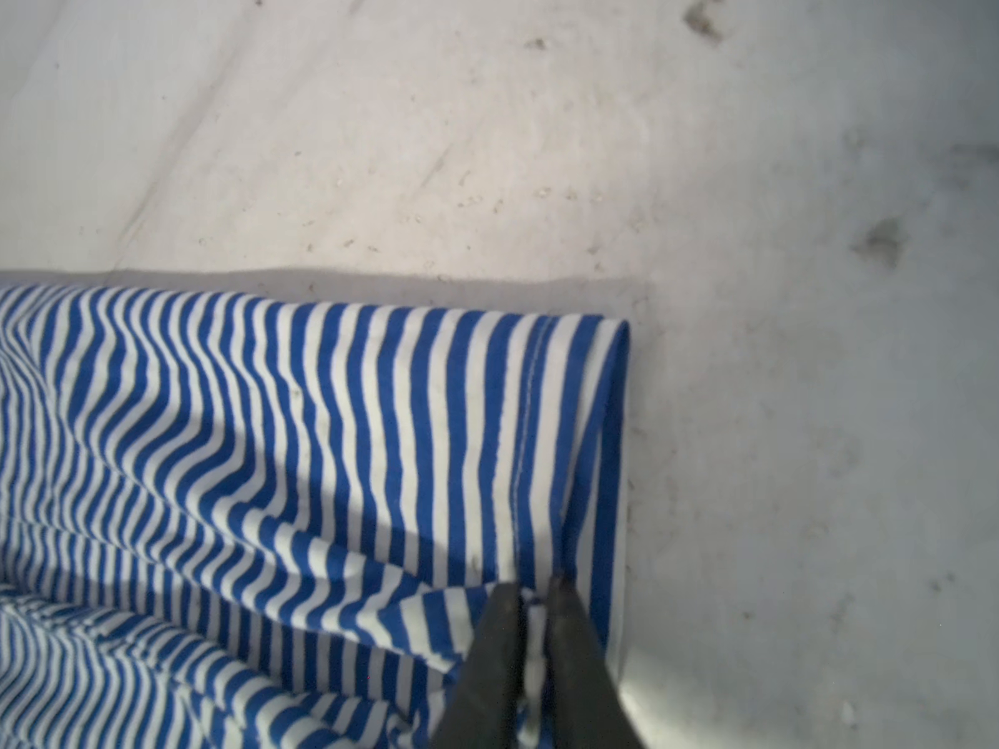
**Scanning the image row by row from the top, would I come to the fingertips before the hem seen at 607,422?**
No.

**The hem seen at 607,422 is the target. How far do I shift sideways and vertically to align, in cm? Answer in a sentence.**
Jog 1.6 centimetres to the right and 3.7 centimetres up.

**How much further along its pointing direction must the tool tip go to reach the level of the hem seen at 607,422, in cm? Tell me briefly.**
Around 1.5 centimetres to go.

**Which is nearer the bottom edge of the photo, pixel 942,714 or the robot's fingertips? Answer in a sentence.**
Pixel 942,714 is nearer the bottom of the photo than the robot's fingertips.

